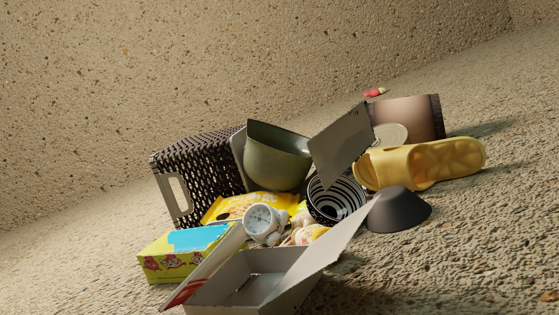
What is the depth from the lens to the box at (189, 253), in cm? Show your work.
Opposite edges: (151, 284), (236, 221)
Real size across the line of sight ≈ 23.0 cm
Size in the image = √((236 - 151)² + (284 - 221)²) = 106 px
Focal length ≈ 400 px
Distance = focal length × real size / size in the image = 400 × 23.0 / 106 = 86.8 cm
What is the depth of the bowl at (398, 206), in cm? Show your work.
Opposite edges: (369, 212), (431, 211)
Real size across the line of sight ≈ 11.6 cm
Size in the image = √((431 - 369)² + (212 - 211)²) = 62 px
Distance = focal length × real size / size in the image = 400 × 11.6 / 62 = 74.8 cm
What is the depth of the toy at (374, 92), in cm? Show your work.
Opposite edges: (363, 95), (386, 89)
Real size across the line of sight ≈ 14.4 cm
Size in the image = √((386 - 363)² + (95 - 89)²) = 24 px
Distance = focal length × real size / size in the image = 400 × 14.4 / 24 = 240.0 cm
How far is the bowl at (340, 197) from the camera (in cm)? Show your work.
Opposite edges: (305, 199), (366, 199)
Real size across the line of sight ≈ 12.3 cm
Size in the image = 366 - 305 = 61 px
Distance = focal length × real size / size in the image = 400 × 12.3 / 61 = 80.7 cm
